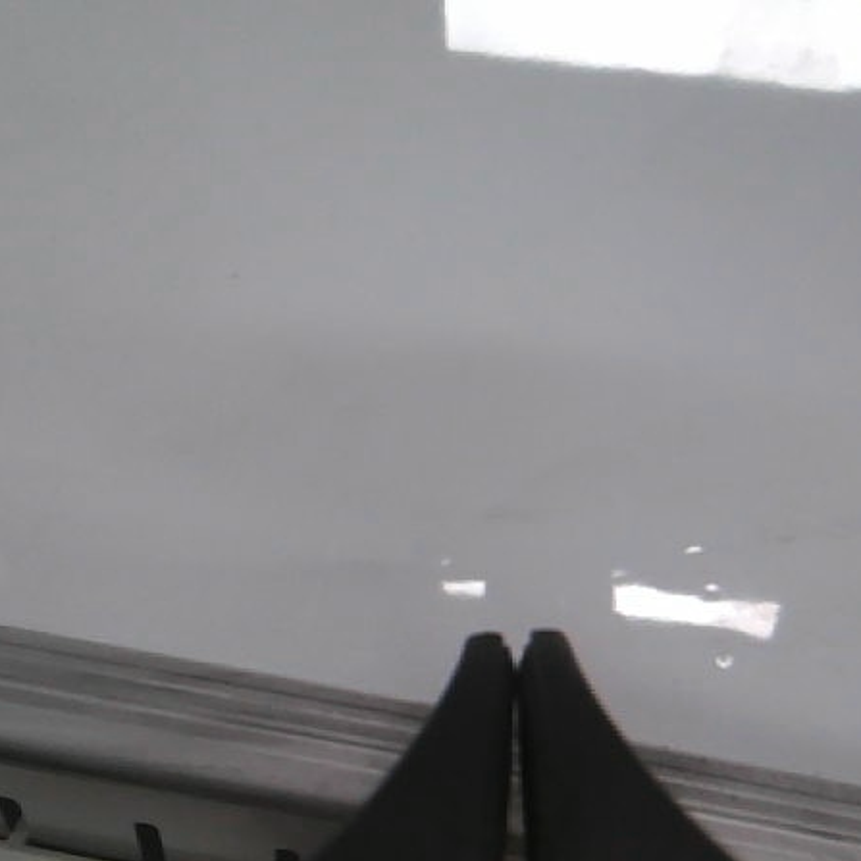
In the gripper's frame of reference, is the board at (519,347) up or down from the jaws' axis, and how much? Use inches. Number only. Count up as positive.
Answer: 1.1
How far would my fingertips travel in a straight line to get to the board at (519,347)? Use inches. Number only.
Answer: 2.7
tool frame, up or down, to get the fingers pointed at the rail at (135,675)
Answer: down
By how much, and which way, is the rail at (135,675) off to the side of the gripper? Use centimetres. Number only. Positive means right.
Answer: -6.8
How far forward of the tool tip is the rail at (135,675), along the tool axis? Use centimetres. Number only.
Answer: 4.4
